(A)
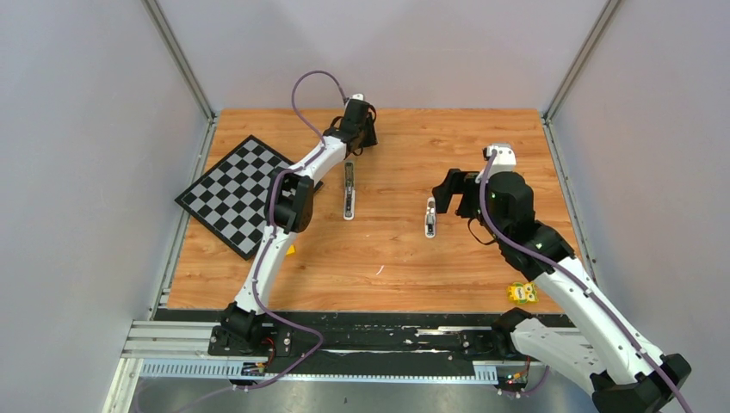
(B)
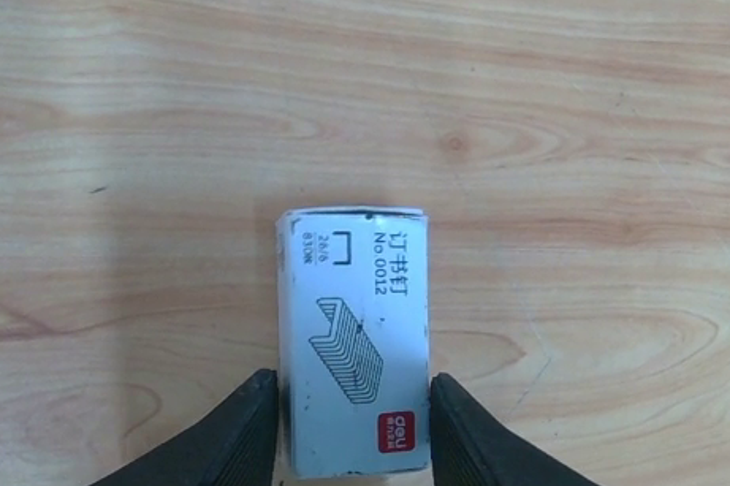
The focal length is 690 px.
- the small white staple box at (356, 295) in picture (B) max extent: 0.053m
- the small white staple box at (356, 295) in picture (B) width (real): 0.030m
